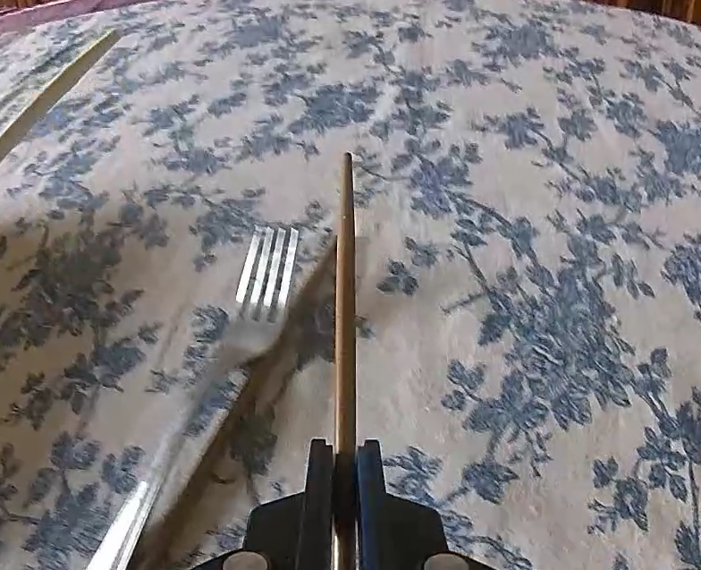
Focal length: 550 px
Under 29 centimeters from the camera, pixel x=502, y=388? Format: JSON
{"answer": true}
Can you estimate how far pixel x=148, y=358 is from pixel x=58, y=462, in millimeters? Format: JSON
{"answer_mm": 57}
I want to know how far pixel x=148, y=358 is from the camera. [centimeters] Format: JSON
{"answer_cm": 21.2}
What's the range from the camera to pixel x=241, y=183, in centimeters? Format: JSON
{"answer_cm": 28.8}
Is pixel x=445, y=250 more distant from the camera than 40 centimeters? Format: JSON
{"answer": false}
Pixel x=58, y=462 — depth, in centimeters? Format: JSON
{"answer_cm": 18.0}
